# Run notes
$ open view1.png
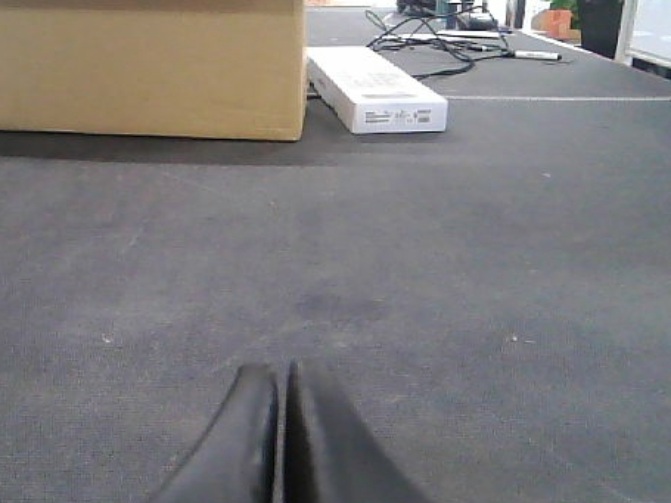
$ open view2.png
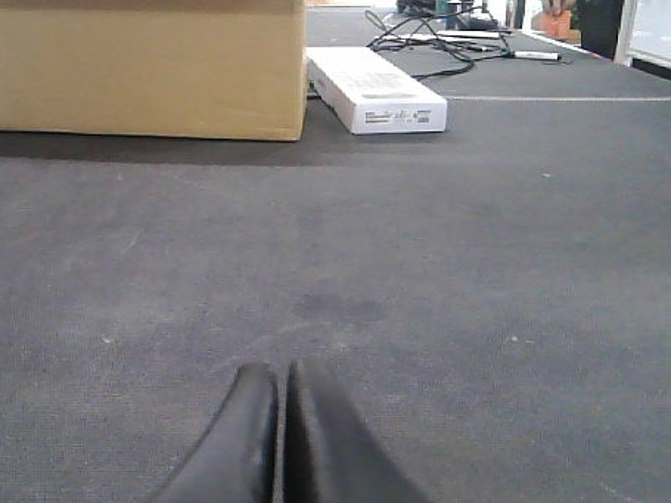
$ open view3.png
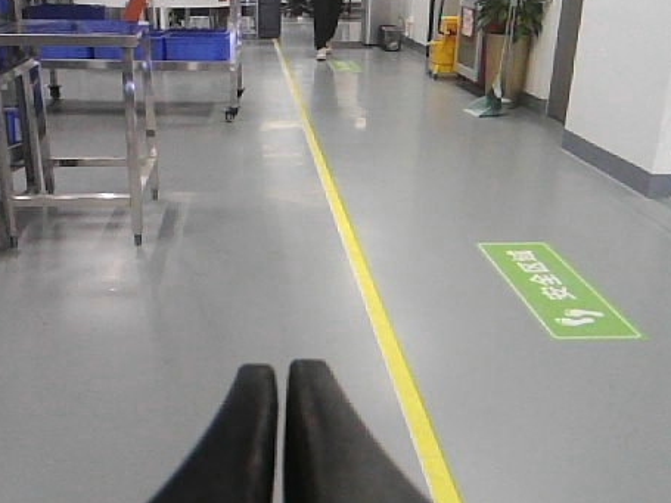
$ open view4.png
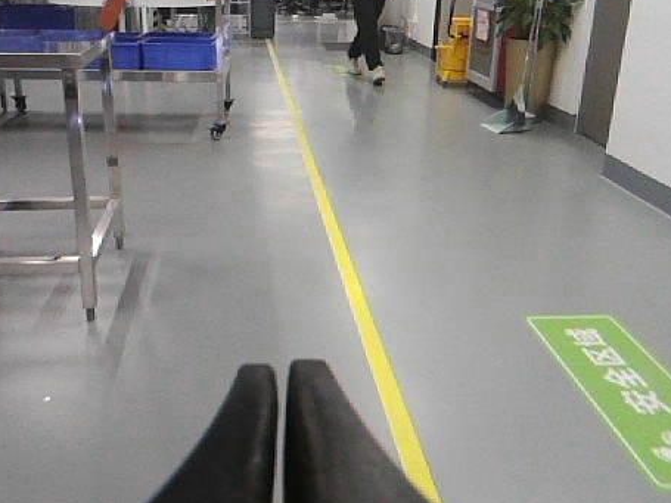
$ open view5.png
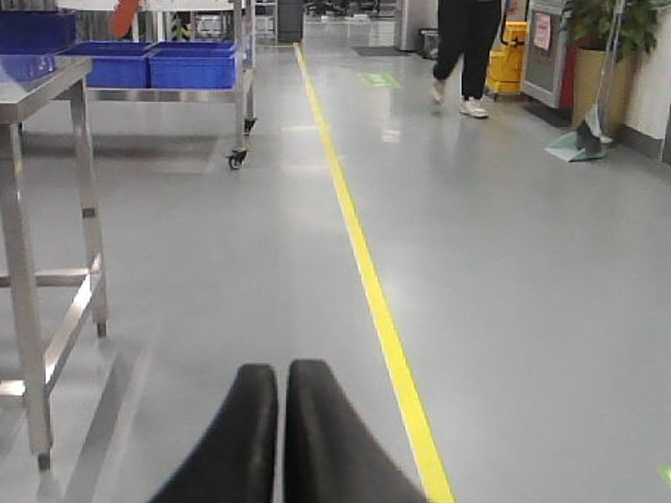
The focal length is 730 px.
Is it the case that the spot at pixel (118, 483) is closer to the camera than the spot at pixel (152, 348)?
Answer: yes
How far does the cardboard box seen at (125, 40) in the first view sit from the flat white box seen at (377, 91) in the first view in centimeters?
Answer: roughly 37.6 cm
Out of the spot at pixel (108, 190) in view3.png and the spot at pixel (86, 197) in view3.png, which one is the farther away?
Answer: the spot at pixel (108, 190) in view3.png
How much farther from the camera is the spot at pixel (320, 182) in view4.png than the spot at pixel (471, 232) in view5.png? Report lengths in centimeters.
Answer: 57.2 cm
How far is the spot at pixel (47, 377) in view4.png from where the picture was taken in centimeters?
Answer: roughly 180.9 cm
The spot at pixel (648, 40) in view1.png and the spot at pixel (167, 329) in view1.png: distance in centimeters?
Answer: roughly 153.6 cm
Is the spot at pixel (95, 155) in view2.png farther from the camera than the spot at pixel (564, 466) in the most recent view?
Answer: no
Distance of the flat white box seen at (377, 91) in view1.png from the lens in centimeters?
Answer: roughly 109.9 cm
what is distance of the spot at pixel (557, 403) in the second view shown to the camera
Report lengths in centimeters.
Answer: roughly 44.8 cm
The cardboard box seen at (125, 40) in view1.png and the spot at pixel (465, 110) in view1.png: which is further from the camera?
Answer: the spot at pixel (465, 110) in view1.png
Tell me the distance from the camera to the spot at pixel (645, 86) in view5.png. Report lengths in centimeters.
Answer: roughly 402.6 cm
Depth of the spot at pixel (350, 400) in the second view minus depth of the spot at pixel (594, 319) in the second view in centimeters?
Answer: roughly -11.0 cm
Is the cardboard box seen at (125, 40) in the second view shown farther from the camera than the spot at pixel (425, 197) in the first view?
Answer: yes
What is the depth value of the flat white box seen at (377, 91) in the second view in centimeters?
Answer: roughly 110.0 cm
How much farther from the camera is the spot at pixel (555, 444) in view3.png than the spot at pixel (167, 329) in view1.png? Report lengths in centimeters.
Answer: 117.6 cm
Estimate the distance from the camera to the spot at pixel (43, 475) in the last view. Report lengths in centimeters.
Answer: roughly 142.0 cm
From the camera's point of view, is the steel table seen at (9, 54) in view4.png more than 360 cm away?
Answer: no
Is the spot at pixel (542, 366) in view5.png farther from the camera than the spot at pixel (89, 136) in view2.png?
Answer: yes
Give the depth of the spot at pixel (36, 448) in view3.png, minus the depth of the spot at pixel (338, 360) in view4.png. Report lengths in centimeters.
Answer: -38.8 cm
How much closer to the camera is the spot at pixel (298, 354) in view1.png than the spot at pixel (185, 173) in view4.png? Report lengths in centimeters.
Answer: 302.9 cm
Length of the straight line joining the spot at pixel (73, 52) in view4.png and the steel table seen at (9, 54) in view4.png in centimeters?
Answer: roughly 16.9 cm
